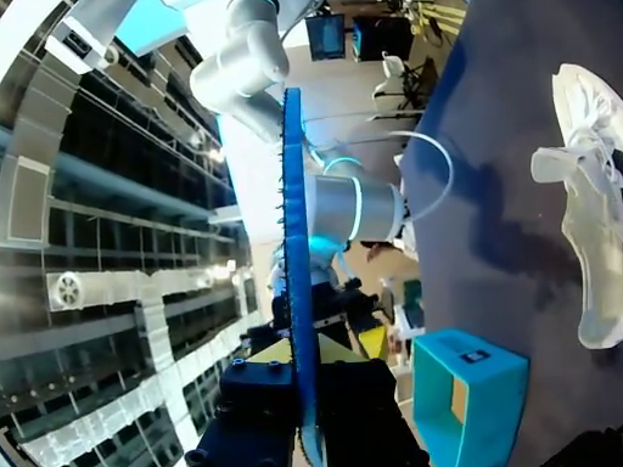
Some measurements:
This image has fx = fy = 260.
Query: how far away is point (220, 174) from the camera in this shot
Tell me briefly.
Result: Approximately 6.52m.
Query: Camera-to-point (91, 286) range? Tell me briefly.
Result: Point (91, 286) sits about 2.75m away.
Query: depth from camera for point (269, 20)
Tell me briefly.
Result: Point (269, 20) sits about 0.39m away.
